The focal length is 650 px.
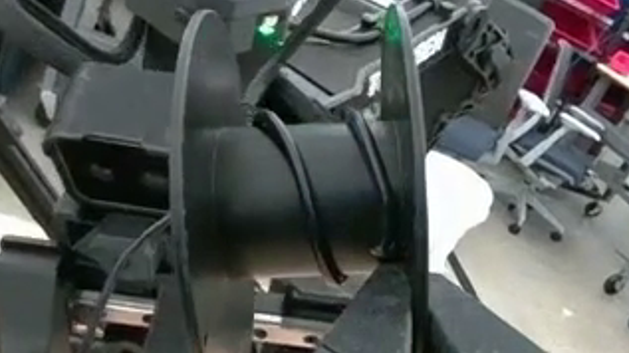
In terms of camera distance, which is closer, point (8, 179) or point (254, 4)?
point (254, 4)

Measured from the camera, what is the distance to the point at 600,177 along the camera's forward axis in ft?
12.599

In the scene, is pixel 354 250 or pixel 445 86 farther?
pixel 445 86

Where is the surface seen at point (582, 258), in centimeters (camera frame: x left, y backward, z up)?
(-155.9, -363.0, -48.0)

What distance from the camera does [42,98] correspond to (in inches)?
97.15

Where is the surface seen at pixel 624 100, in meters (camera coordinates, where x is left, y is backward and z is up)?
(-1.913, -3.848, 0.472)

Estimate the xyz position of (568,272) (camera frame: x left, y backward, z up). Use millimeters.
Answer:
(-1376, -3382, -522)

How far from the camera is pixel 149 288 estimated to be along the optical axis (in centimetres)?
23.2

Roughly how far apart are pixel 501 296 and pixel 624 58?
82.31 inches

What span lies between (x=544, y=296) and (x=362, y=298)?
3.192 m

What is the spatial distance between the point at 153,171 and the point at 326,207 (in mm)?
107

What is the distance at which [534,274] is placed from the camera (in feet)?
10.437

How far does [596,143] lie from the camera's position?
3705 mm

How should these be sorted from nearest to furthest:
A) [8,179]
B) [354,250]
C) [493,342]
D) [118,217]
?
[493,342] → [354,250] → [118,217] → [8,179]

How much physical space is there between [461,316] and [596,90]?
419.4cm

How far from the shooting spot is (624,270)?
338.1cm

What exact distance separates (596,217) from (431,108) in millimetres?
4216

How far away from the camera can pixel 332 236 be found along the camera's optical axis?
0.403 ft

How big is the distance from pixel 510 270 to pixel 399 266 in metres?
3.193

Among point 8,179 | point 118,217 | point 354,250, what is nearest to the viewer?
point 354,250

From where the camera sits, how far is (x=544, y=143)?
11.589 ft

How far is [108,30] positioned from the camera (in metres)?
2.708
